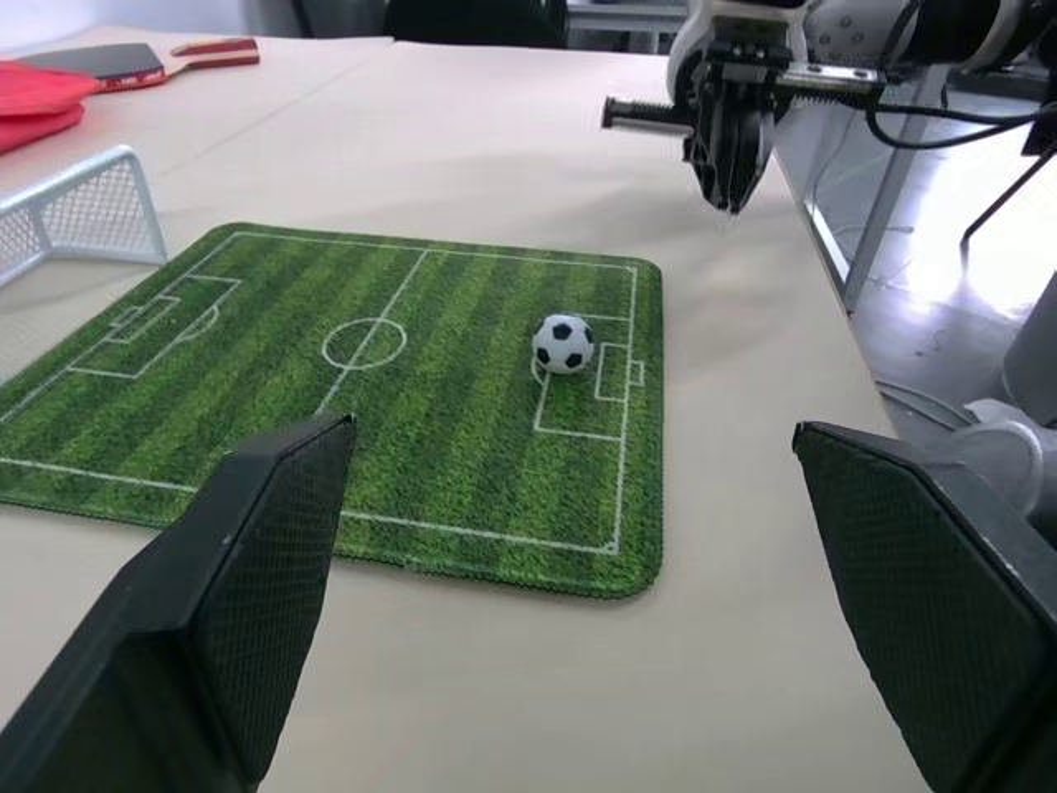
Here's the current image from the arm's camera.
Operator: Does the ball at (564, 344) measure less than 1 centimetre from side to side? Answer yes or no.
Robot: no
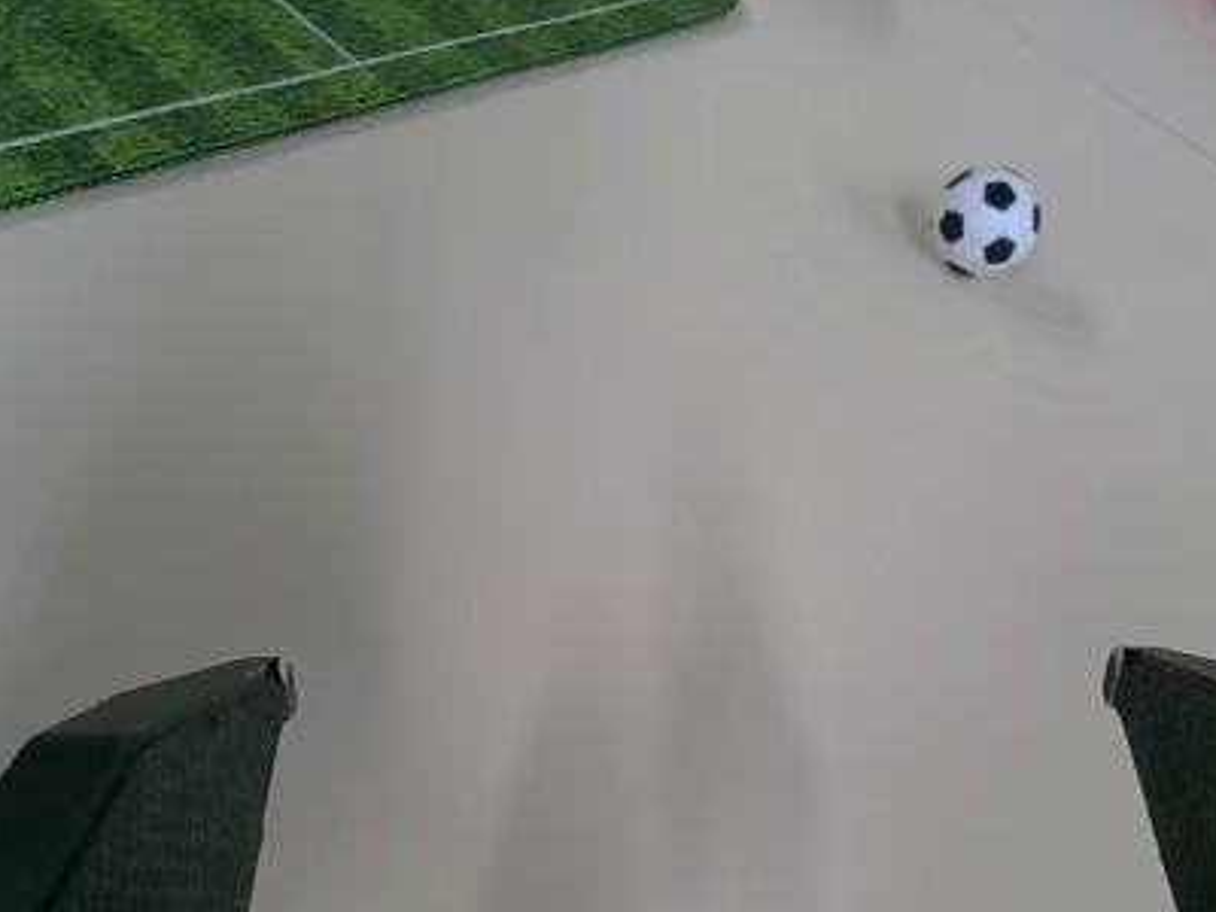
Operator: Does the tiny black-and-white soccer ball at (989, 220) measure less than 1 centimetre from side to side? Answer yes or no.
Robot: no
